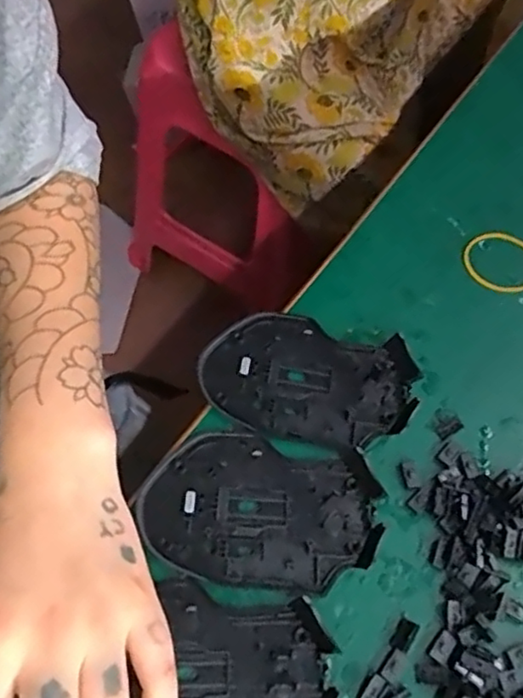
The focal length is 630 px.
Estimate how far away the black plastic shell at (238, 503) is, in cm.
30.7
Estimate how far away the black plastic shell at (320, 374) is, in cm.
34.2
